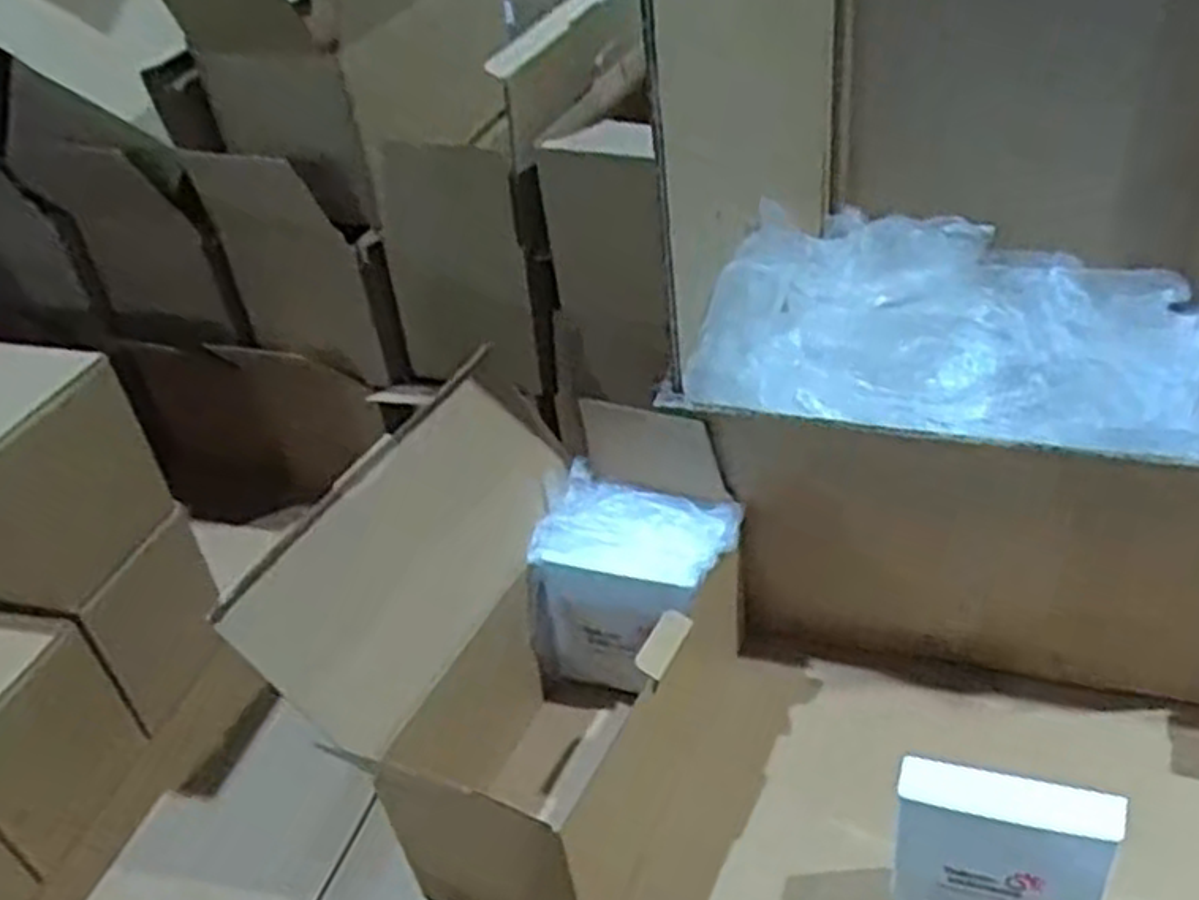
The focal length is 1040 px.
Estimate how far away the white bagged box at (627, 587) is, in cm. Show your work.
Edges: (580, 458), (580, 685)
True size: about 12.1 cm
Apparent size = 685 - 458 = 227 px
Depth = focal length * true size / apparent size = 1040 * 12.1 / 227 = 55.4 cm
